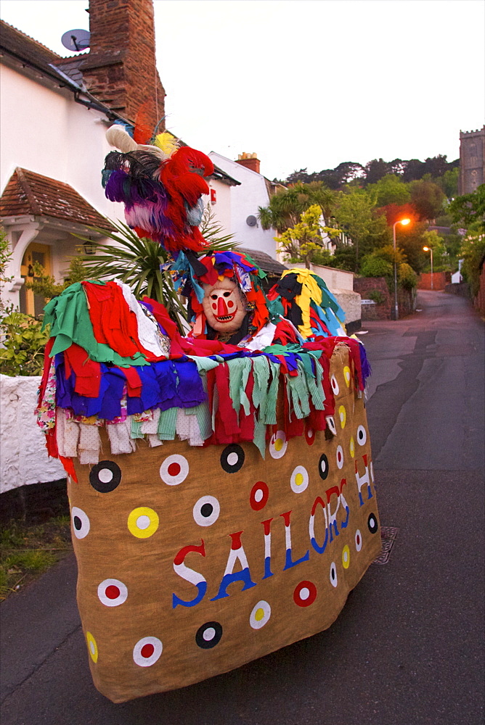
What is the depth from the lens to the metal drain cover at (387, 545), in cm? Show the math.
Opposite edges: (390, 526), (382, 564)
Real span parallel to the image plane ≈ 27.5 cm
Span in pixels = √((390 − 382)² + (564 − 526)²) = 39 px
Focal length ≈ 580 px
Distance = focal length × real span / span in pixels = 580 × 27.5 / 39 = 409.0 cm
